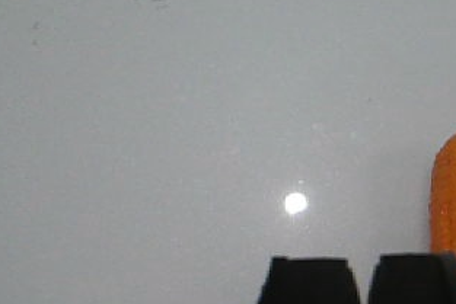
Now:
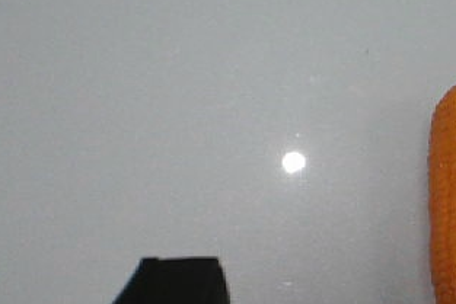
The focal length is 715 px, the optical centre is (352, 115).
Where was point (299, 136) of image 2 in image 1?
[302, 182]
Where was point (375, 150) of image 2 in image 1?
[376, 197]
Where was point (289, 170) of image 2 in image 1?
[291, 216]
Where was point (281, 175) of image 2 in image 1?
[284, 221]
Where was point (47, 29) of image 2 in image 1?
[56, 77]
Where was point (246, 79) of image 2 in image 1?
[251, 126]
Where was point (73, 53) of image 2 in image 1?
[81, 100]
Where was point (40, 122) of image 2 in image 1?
[46, 169]
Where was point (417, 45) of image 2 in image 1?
[418, 93]
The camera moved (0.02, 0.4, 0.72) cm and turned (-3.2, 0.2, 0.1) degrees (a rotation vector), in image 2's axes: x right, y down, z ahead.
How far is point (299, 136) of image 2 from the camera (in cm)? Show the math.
Match in image 1: (302, 182)
Lens distortion: small
Without the rotation = (302, 182) rotated by (3.2, -0.2, -0.1) degrees = (300, 142)
Shift in y = 142 − 136 = 6 px, too small to triangulate
Depth ≈ 40.2 cm
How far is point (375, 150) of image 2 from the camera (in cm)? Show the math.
Match in image 1: (376, 197)
Lens distortion: small
Without the rotation = (376, 197) rotated by (3.2, -0.2, -0.1) degrees = (373, 157)
Shift in y = 157 − 150 = 7 px, too small to triangulate
Depth ≈ 39.0 cm
